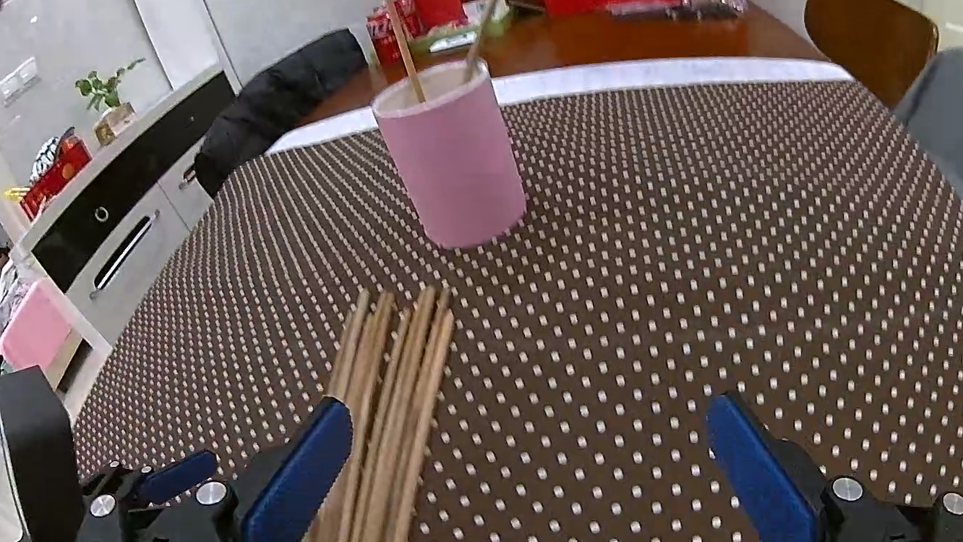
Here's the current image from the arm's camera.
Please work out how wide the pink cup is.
7.7 centimeters
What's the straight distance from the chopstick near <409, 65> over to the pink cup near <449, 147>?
8.7 centimeters
